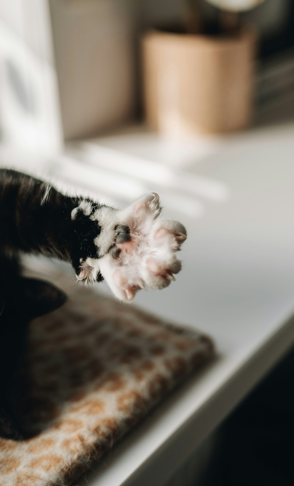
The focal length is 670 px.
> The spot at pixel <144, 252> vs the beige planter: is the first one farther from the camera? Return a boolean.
False
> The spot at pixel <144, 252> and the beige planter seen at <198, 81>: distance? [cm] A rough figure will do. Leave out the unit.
47
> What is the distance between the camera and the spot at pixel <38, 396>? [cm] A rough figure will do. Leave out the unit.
47
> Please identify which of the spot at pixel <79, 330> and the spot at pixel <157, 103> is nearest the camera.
spot at pixel <79, 330>
